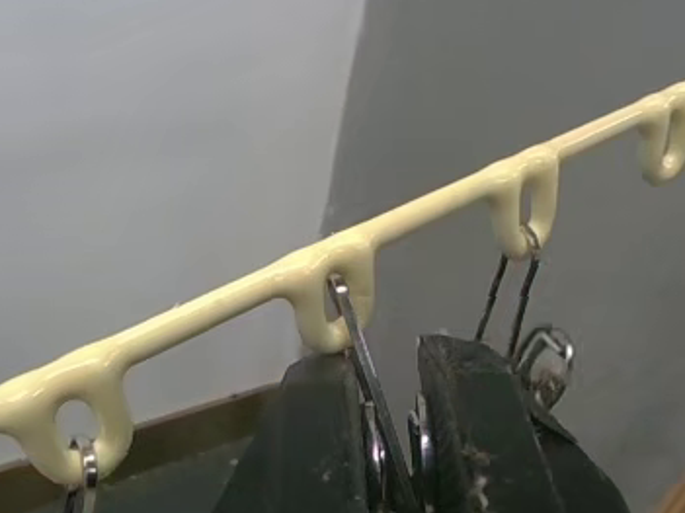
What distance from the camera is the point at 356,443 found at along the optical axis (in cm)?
7.8

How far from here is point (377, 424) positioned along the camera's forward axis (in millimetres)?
91

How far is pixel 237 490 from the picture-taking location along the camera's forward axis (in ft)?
0.241

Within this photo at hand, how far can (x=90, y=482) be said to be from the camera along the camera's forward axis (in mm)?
98

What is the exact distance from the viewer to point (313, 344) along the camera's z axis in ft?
0.342

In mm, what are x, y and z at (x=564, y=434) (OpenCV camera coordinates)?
(23, 18, 79)

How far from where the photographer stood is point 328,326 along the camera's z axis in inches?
4.11

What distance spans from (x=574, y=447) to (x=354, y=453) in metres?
0.022

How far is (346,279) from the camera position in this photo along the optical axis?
10.8 centimetres

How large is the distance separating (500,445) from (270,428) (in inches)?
0.99

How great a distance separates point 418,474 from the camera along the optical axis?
0.287 feet

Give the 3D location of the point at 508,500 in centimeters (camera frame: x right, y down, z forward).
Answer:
(1.5, 2.2, 6.7)

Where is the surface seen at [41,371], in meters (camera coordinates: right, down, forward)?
(-0.038, 0.014, 0.096)

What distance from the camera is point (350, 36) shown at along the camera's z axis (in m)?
1.014
